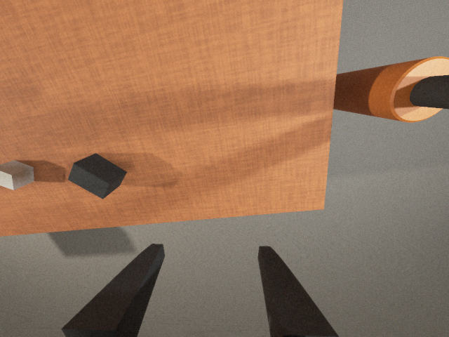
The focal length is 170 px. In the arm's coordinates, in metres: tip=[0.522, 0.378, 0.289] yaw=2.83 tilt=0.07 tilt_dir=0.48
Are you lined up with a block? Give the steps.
Block: at (97, 175)
Spot straight below the gripper: (227, 150)
Offset right in the image ≈ -0.238 m
Offset up in the image ≈ -0.038 m
Image right, in the arm's axes = (cos(yaw), sin(yaw)) = (cos(2.83), sin(2.83)) = (-0.952, 0.307)
Image up, in the arm's axes = (-sin(yaw), cos(yaw)) = (-0.307, -0.952)
Move = offset right × image right + offset up × image up = -0.238 × (-0.952, 0.307) + (-0.038) × (-0.307, -0.952) = (0.238, -0.037) m
New position = tip + move = (0.522, 0.378) + (0.238, -0.037) = (0.760, 0.341) m
Length of the move = √(0.238² + (-0.037)²) = 0.241 m
Lined up (within 0.02 m)? 0.241 ≥ 0.02, so no
